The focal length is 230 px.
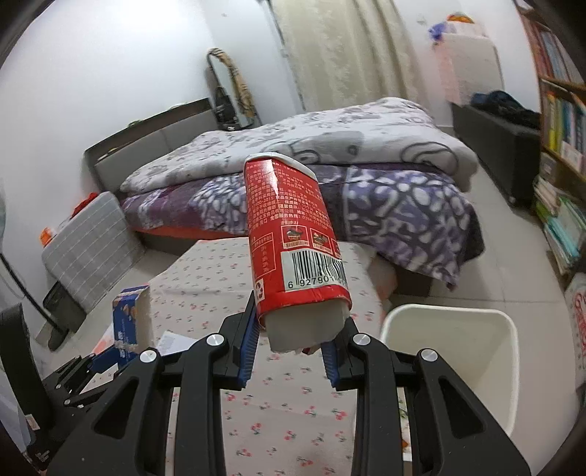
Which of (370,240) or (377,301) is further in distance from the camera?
(370,240)

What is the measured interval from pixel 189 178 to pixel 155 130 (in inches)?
49.26

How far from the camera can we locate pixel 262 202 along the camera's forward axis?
10.0 centimetres

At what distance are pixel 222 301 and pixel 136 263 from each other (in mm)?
1256

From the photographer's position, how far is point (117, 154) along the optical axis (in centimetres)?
132.0

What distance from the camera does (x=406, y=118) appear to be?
0.79 meters

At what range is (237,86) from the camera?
87.85 inches

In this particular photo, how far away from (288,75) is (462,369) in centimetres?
286.3

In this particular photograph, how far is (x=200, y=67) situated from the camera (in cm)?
190.9

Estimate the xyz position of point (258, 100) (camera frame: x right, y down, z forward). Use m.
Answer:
(-0.387, -1.796, 2.417)

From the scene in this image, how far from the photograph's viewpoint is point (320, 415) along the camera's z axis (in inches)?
8.31

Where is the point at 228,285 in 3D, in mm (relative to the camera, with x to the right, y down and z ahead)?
(-122, 86, 441)

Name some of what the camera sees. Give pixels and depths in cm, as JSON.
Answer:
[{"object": "red paper cup", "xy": [293, 238], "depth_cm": 8.6}]

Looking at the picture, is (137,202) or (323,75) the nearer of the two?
(137,202)

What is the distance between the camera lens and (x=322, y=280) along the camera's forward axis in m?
0.08

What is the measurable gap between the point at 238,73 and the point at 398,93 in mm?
1889

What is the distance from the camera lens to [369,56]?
5.117 feet

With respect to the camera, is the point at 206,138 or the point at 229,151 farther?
the point at 206,138
